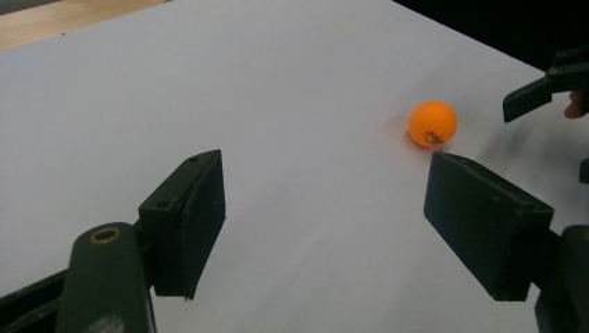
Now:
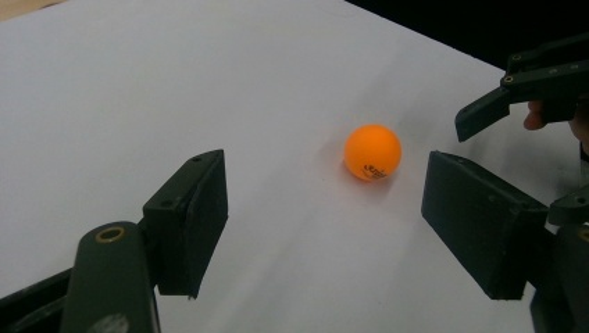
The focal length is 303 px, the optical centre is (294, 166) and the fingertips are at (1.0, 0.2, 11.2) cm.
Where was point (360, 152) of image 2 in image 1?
[424, 121]
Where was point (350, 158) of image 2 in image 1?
[413, 128]
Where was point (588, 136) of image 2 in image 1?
out of view
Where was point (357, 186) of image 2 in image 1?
[417, 152]
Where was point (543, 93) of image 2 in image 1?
[583, 85]
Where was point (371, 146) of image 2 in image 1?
[433, 116]
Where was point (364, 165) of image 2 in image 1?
[426, 131]
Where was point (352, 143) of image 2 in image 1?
[416, 116]
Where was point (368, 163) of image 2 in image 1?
[430, 129]
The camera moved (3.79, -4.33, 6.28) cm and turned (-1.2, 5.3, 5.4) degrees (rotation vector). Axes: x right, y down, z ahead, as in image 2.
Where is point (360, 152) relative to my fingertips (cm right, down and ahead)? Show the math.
Same point in image 1: (424, 121)
Lens distortion: small
Corrected for the turn = (424, 121) rotated by (1.2, -5.3, -5.4) degrees = (388, 106)
Shift in y = 106 - 152 = -46 px
Pixels from centre = 106 - 166 = -60 px
Depth = (focal length * move down - pixels from centre * move ahead) / shift = (303 * (-4.33) - (-60) * 6.28) / (-46) = (-1311.99 - (-376.8)) / (-46) = -935.19 / (-46) = 20.3 cm
Right of the camera = (x - centre x) * depth / focal length = (360 - 294) * 20.3 / 303 = 4.4 cm
Down from the camera = (y - centre y) * depth / focal length = (152 - 166) * 20.3 / 303 = -0.9 cm
Offset = (right, down, depth) - fingertips = (4.4, -0.9, 20.3) - (1.0, 0.2, 11.2) = (3.4, -1.1, 9.1) cm
Would the fingertips close on that exact spot? no
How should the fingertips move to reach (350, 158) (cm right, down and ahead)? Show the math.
Same point in image 1: (413, 128)
Lens distortion: small
Corrected for the turn = (413, 128) rotated by (1.2, -5.3, -5.4) degrees = (378, 113)
Shift in y = 113 - 158 = -45 px
Pixels from centre = 113 - 166 = -53 px
Depth = (focal length * move down - pixels from centre * move ahead) / shift = (303 * (-4.33) - (-53) * 6.28) / (-45) = (-1311.99 - (-332.84)) / (-45) = -979.15 / (-45) = 21.8 cm
Right of the camera = (x - centre x) * depth / focal length = (350 - 294) * 21.8 / 303 = 4.0 cm
Down from the camera = (y - centre y) * depth / focal length = (158 - 166) * 21.8 / 303 = -0.6 cm
Offset = (right, down, depth) - fingertips = (4.0, -0.6, 21.8) - (1.0, 0.2, 11.2) = (3.0, -0.8, 10.6) cm
Would the fingertips close on that exact spot? no
